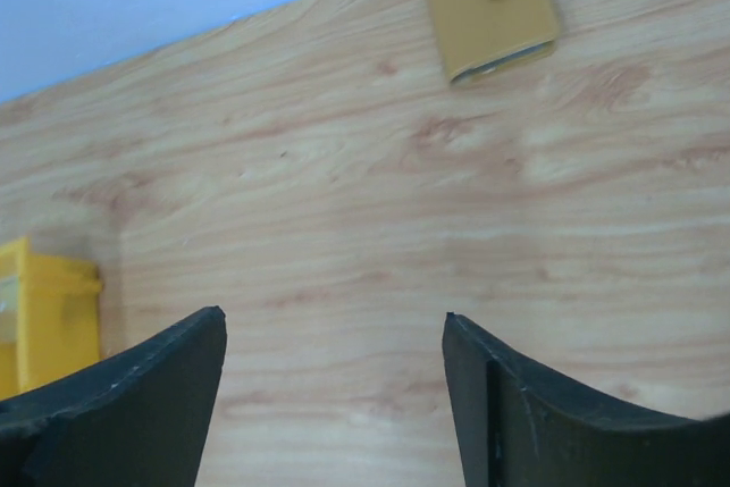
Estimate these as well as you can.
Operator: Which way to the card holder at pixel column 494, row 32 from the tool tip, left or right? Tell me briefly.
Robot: The card holder lies to the gripper's right.
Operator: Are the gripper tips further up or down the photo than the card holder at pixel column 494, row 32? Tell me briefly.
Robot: In the photo, the gripper tips appear further down.
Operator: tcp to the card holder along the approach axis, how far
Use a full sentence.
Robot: The remaining forward travel before the fingers are even with the card holder is 251 millimetres.
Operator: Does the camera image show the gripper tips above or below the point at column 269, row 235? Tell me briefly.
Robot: In the camera image, the gripper tips are below the point at column 269, row 235.
